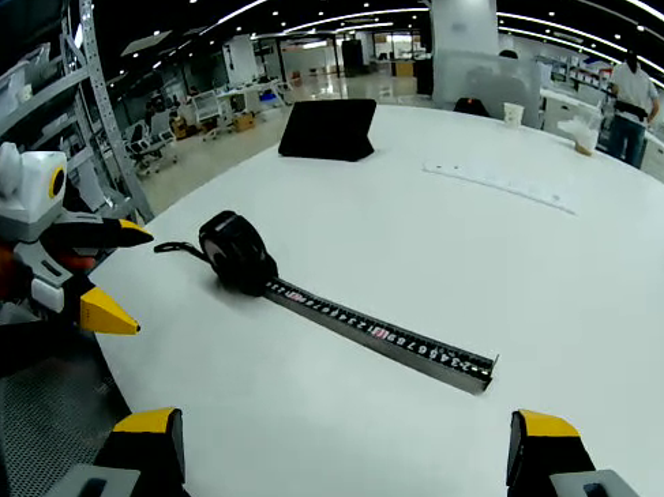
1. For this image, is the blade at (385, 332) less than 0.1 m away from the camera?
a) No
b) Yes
a) No
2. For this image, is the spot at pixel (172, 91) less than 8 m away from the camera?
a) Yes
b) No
a) Yes
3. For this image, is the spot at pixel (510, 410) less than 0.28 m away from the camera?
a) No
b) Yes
b) Yes
